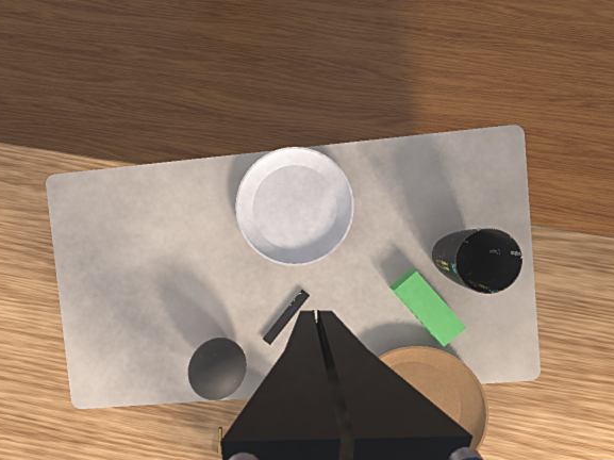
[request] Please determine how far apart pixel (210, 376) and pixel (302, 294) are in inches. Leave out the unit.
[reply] 5.3
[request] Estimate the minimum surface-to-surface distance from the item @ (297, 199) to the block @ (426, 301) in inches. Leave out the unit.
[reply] 3.2
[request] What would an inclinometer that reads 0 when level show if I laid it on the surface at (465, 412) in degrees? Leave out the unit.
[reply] 21
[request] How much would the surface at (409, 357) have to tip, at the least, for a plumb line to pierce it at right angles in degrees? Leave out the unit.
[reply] 23
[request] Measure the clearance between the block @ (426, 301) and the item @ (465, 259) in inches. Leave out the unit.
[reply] 0.8
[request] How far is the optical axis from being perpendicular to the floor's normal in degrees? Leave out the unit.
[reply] 90
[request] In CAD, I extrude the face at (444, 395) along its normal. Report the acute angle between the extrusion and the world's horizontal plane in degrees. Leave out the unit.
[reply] 90
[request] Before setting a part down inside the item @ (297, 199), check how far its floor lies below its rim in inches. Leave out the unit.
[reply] 0.4
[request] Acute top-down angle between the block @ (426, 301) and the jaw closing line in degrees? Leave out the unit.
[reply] 49
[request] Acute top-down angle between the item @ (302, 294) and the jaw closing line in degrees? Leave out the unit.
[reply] 51
